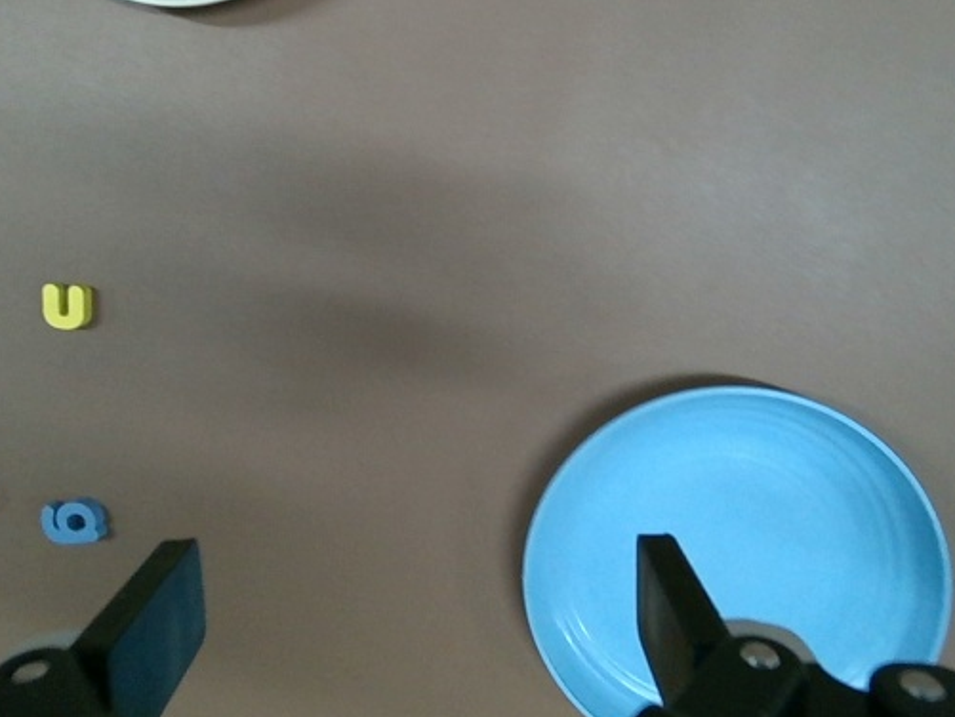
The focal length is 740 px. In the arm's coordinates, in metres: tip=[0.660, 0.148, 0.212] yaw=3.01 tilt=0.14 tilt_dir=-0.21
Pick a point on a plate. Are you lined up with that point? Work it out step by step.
Plate: pixel (811, 532)
Going straight down, the gripper lands at: (501, 351)
Gap right in the picture ~ 0.153 m
Gap up in the picture ~ -0.089 m
Picture right, in the arm's axes = (cos(yaw), sin(yaw)) = (cos(3.01), sin(3.01)) = (-0.991, 0.131)
Picture up, in the arm's axes = (-sin(yaw), cos(yaw)) = (-0.131, -0.991)
Move = gap right * picture right + gap up * picture up = 0.153 * (-0.991, 0.131) + (-0.089) * (-0.131, -0.991) = (-0.140, 0.108) m
Target = tip + move = (0.660, 0.148) + (-0.140, 0.108) = (0.520, 0.256) m
Length of the move = sqrt((-0.140)**2 + 0.108**2) = 0.177 m
Lined up (within 0.02 m)? 0.177 >= 0.02, so no
